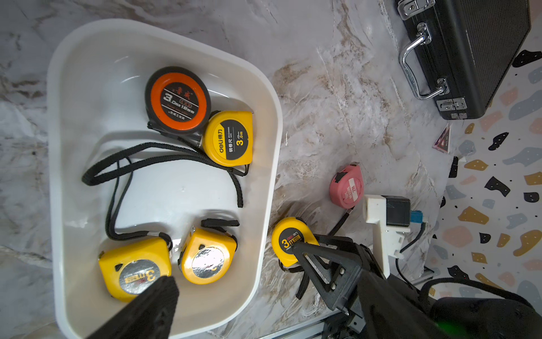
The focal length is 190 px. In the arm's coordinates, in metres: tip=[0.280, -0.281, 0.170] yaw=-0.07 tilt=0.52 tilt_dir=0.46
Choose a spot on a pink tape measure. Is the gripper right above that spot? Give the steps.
Pink tape measure: at (347, 182)
Where the gripper would land: (210, 195)
Error right in the picture ~ 0.206 m
Error up in the picture ~ -0.004 m
Picture right, in the arm's axes = (cos(yaw), sin(yaw)) = (cos(-0.07), sin(-0.07)) = (0.998, -0.070)
Picture up, in the arm's axes = (-sin(yaw), cos(yaw)) = (0.070, 0.998)
Move = error right * picture right + error up * picture up = 0.206 * (0.998, -0.070) + (-0.004) * (0.070, 0.998) = (0.205, -0.018) m
Goal = tip + move = (0.280, -0.281) + (0.205, -0.018) = (0.485, -0.299) m
Length of the move = sqrt(0.205**2 + (-0.018)**2) = 0.206 m
Lined up (within 0.02 m)? 0.206 >= 0.02, so no
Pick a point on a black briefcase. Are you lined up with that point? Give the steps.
Black briefcase: at (467, 36)
Where the gripper would land: (210, 195)
Error right in the picture ~ 0.362 m
Error up in the picture ~ 0.198 m
Picture right, in the arm's axes = (cos(yaw), sin(yaw)) = (cos(-0.07), sin(-0.07)) = (0.998, -0.070)
Picture up, in the arm's axes = (-sin(yaw), cos(yaw)) = (0.070, 0.998)
Move = error right * picture right + error up * picture up = 0.362 * (0.998, -0.070) + 0.198 * (0.070, 0.998) = (0.375, 0.172) m
Goal = tip + move = (0.280, -0.281) + (0.375, 0.172) = (0.655, -0.109) m
Length of the move = sqrt(0.375**2 + 0.172**2) = 0.413 m
Lined up (within 0.02 m)? 0.413 >= 0.02, so no
